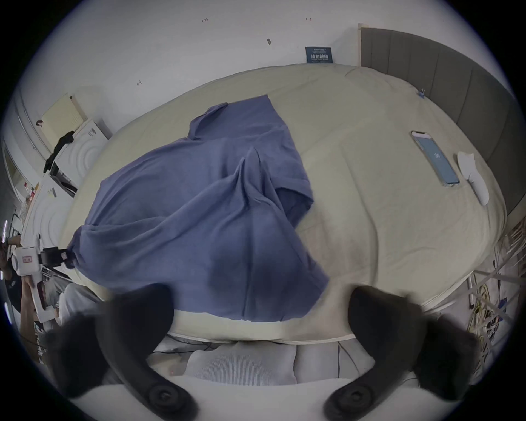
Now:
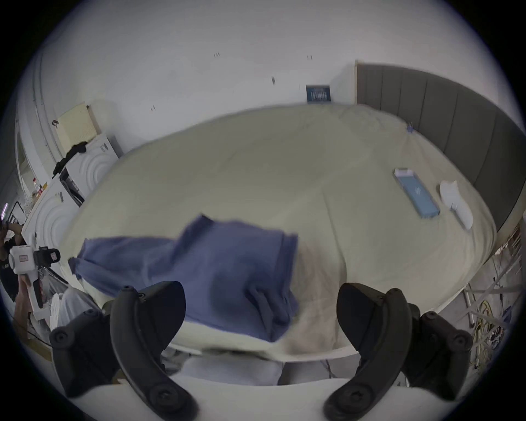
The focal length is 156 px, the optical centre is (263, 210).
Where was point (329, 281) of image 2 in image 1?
[358, 251]
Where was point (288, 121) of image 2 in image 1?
[289, 78]
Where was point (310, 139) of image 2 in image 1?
[317, 94]
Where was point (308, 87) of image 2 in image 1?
[308, 48]
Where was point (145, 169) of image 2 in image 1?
[135, 143]
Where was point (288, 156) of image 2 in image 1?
[295, 110]
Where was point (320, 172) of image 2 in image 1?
[333, 126]
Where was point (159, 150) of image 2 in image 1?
[149, 123]
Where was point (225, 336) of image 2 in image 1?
[236, 326]
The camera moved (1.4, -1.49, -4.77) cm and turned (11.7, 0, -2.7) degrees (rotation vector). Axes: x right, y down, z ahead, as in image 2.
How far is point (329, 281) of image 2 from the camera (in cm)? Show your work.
Same point in image 1: (358, 251)
Lens distortion: too large to triangulate
Estimated depth ≈ 18.2 cm
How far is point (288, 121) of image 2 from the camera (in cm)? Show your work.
Same point in image 1: (289, 78)
Lens distortion: too large to triangulate
Estimated depth ≈ 57.9 cm
